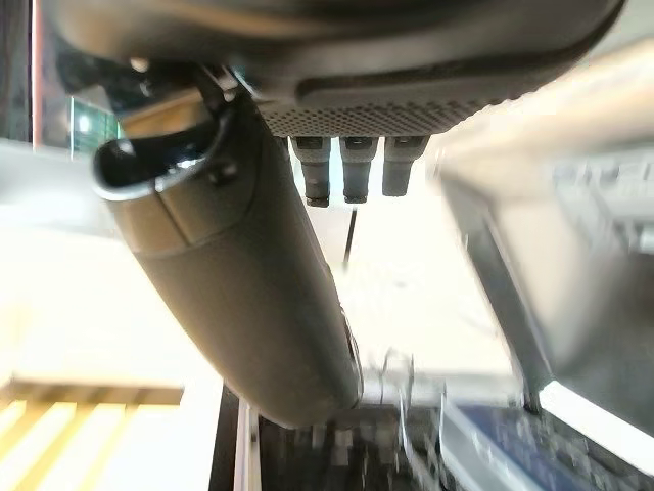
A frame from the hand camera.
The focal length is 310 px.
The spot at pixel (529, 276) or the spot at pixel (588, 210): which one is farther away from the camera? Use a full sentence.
For the spot at pixel (529, 276) versus the spot at pixel (588, 210), the deeper object is the spot at pixel (529, 276).
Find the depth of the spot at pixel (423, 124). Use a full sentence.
The photo places the spot at pixel (423, 124) at a depth of 0.076m.
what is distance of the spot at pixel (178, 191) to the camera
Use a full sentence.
The distance between the lens and the spot at pixel (178, 191) is 0.054m.
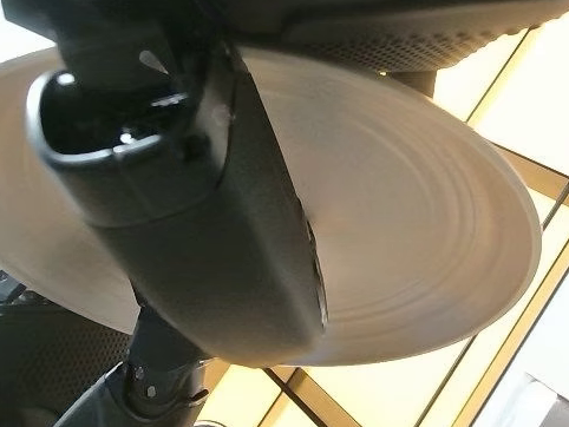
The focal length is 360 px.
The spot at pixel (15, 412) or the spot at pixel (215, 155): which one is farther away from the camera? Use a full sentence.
For the spot at pixel (15, 412) versus the spot at pixel (215, 155), the deeper object is the spot at pixel (15, 412).
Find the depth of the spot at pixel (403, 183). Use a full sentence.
The photo places the spot at pixel (403, 183) at a depth of 0.124m.
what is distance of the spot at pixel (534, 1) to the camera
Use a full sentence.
The distance between the lens and the spot at pixel (534, 1) is 0.050m.
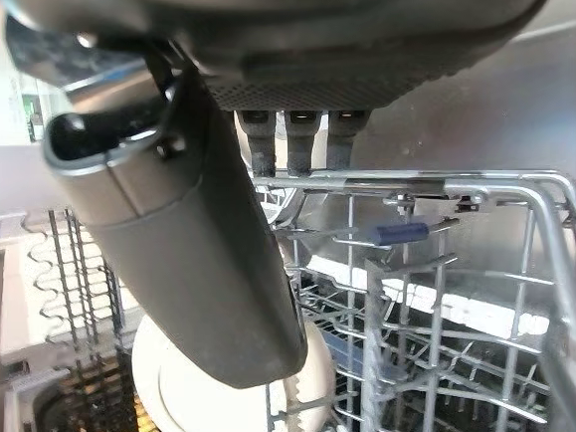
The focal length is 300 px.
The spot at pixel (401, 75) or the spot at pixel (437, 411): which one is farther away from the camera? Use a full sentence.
For the spot at pixel (401, 75) versus the spot at pixel (437, 411), the deeper object is the spot at pixel (437, 411).
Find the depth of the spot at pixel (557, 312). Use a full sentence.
The photo places the spot at pixel (557, 312) at a depth of 0.087m.
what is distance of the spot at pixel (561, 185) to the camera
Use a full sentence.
The distance between the lens and the spot at pixel (561, 185) is 0.104m.
